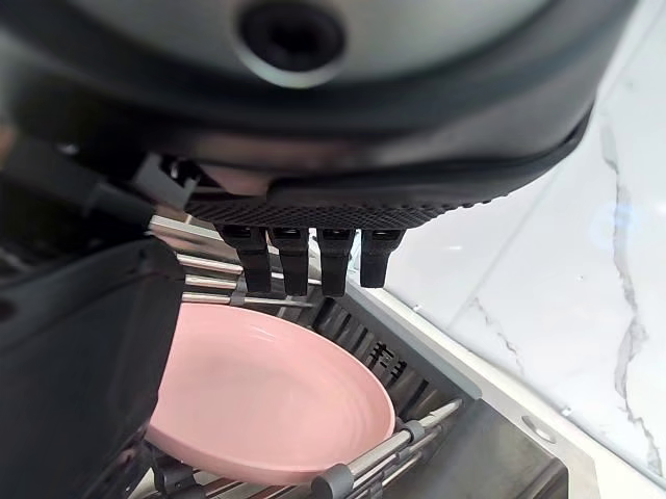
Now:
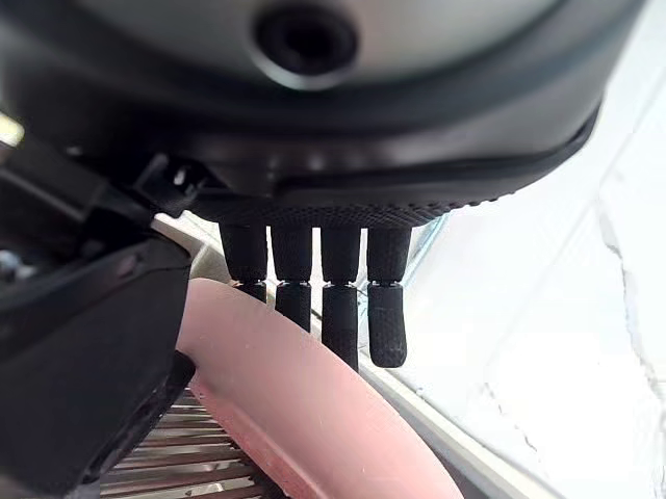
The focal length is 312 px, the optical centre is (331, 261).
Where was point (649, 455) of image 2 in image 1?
[616, 354]
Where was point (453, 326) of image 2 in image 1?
[449, 248]
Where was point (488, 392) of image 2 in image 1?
[478, 305]
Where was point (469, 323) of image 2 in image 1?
[465, 245]
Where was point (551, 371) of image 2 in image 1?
[535, 285]
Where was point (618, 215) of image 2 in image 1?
[621, 130]
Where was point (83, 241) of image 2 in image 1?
on the gripper
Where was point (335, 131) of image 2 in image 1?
on the gripper
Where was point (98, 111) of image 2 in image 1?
on the gripper
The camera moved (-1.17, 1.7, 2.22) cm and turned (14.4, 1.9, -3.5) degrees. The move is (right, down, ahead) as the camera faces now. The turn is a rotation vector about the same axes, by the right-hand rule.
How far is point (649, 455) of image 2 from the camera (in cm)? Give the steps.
In image 1: (616, 354)
Lens distortion: too large to triangulate
Depth by eye: about 28.5 cm
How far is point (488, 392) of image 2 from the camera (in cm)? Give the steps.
In image 1: (478, 305)
Lens distortion: small
With the camera's turn undone = (478, 305) rotated by (-14.4, -1.9, 3.5) degrees = (470, 398)
Shift in x = 470 - 488 = -18 px
Pixels from centre = 470 - 331 = 139 px
Depth = (focal length * move right - pixels from centre * move ahead) / shift = (312 * (-1.17) - 139 * 2.22) / (-18) = (-365.04 - 308.58) / (-18) = -673.62 / (-18) = 37.4 cm
